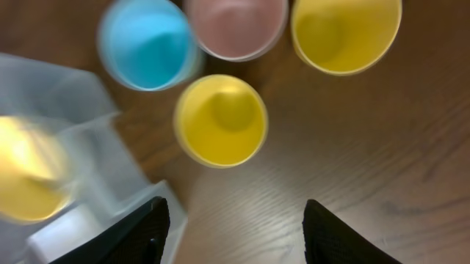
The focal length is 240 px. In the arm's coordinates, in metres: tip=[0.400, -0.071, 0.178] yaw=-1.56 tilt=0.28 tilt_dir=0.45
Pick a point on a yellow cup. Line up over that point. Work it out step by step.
Yellow cup: pixel (221, 114)
Going straight down, the gripper lands at: (249, 149)
Gap right in the picture: about -0.037 m
Gap up in the picture: about 0.022 m
Picture right, in the arm's axes = (cos(yaw), sin(yaw)) = (cos(-1.56), sin(-1.56)) = (0.011, -1.000)
Picture up, in the arm's axes = (-sin(yaw), cos(yaw)) = (1.000, 0.011)
Move = gap right * picture right + gap up * picture up = -0.037 * (0.011, -1.000) + 0.022 * (1.000, 0.011) = (0.022, 0.037) m
Goal = tip + move = (0.400, -0.071) + (0.022, 0.037) = (0.422, -0.034) m
Distance to move = sqrt(0.022^2 + 0.037^2) = 0.043 m
Lined up to begin with (within 0.02 m)? 0.043 >= 0.02, so no
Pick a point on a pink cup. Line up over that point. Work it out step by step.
Pink cup: pixel (239, 26)
Going straight down, the gripper lands at: (249, 149)
Gap right in the picture: about -0.018 m
Gap up in the picture: about 0.119 m
Picture right, in the arm's axes = (cos(yaw), sin(yaw)) = (cos(-1.56), sin(-1.56)) = (0.011, -1.000)
Picture up, in the arm's axes = (-sin(yaw), cos(yaw)) = (1.000, 0.011)
Move = gap right * picture right + gap up * picture up = -0.018 * (0.011, -1.000) + 0.119 * (1.000, 0.011) = (0.119, 0.019) m
Goal = tip + move = (0.400, -0.071) + (0.119, 0.019) = (0.519, -0.052) m
Distance to move = sqrt(0.119^2 + 0.019^2) = 0.121 m
Lined up to begin with (within 0.02 m)? 0.121 >= 0.02, so no
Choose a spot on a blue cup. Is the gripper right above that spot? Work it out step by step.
Blue cup: pixel (150, 54)
Going straight down, the gripper lands at: (249, 149)
Gap right in the picture: about -0.100 m
Gap up in the picture: about 0.084 m
Picture right, in the arm's axes = (cos(yaw), sin(yaw)) = (cos(-1.56), sin(-1.56)) = (0.011, -1.000)
Picture up, in the arm's axes = (-sin(yaw), cos(yaw)) = (1.000, 0.011)
Move = gap right * picture right + gap up * picture up = -0.100 * (0.011, -1.000) + 0.084 * (1.000, 0.011) = (0.083, 0.101) m
Goal = tip + move = (0.400, -0.071) + (0.083, 0.101) = (0.483, 0.030) m
Distance to move = sqrt(0.083^2 + 0.101^2) = 0.131 m
Lined up (within 0.02 m)? 0.131 >= 0.02, so no
